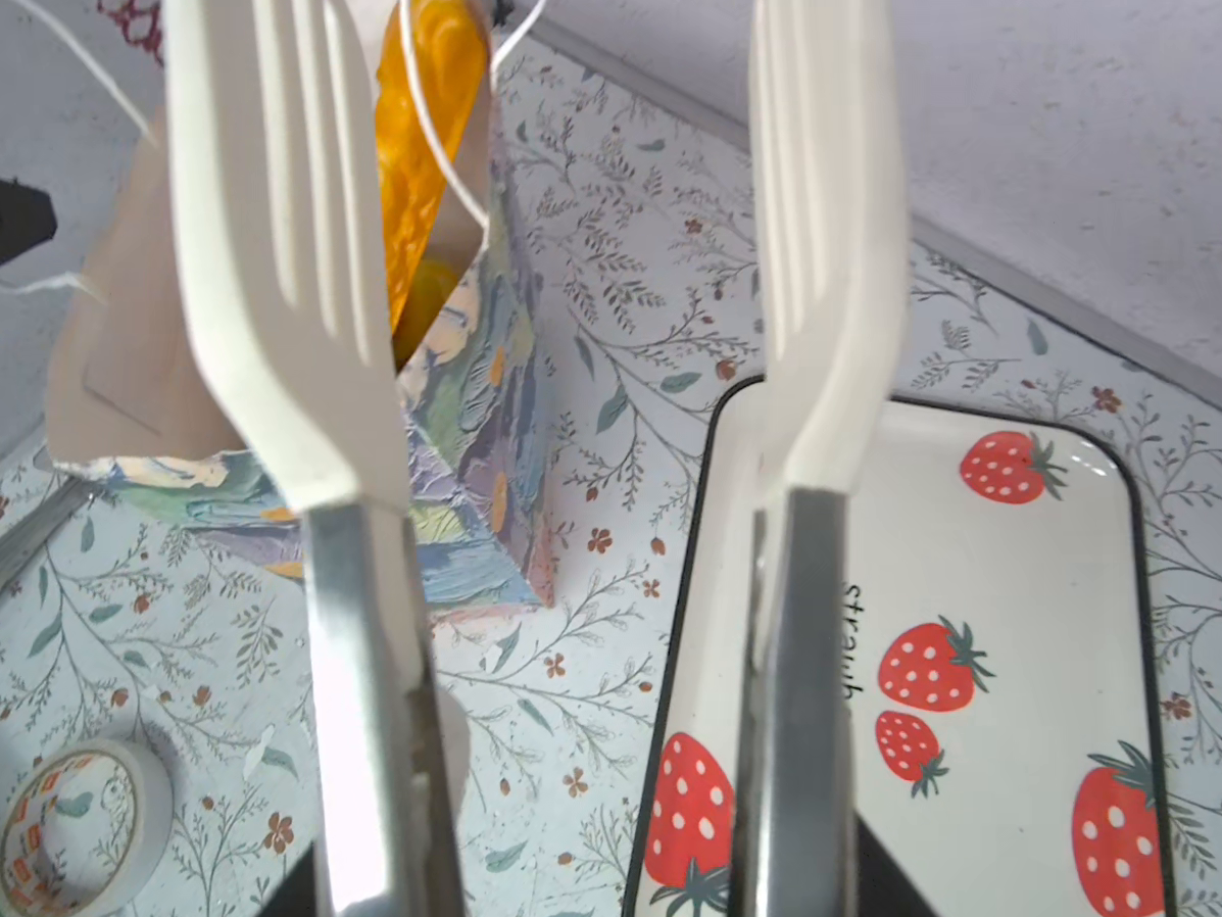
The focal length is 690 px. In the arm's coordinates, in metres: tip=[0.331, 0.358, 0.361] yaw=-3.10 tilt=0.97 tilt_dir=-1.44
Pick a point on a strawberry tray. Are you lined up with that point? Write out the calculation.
Strawberry tray: pixel (995, 630)
Going straight down, the gripper lands at: (664, 802)
Offset right in the picture ≈ 0.203 m
Offset up in the picture ≈ 0.084 m
Picture right, in the arm's axes = (cos(yaw), sin(yaw)) = (cos(-3.10), sin(-3.10)) = (-0.999, -0.042)
Picture up, in the arm's axes = (-sin(yaw), cos(yaw)) = (0.042, -0.999)
Move = offset right × picture right + offset up × picture up = 0.203 × (-0.999, -0.042) + 0.084 × (0.042, -0.999) = (-0.199, -0.092) m
Target = tip + move = (0.331, 0.358) + (-0.199, -0.092) = (0.132, 0.266) m
Length of the move = √((-0.199)² + (-0.092)²) = 0.219 m
Lined up (within 0.02 m)? 0.219 ≥ 0.02, so no
